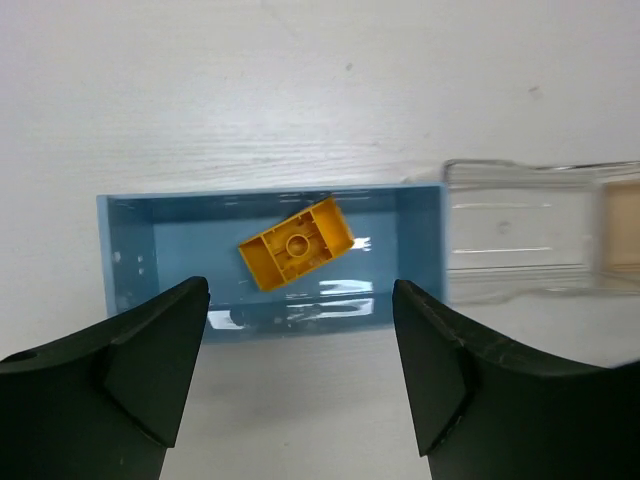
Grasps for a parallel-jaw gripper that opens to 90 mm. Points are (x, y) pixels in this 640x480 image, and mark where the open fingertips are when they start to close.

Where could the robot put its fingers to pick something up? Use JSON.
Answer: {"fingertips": [[236, 272], [358, 240]]}

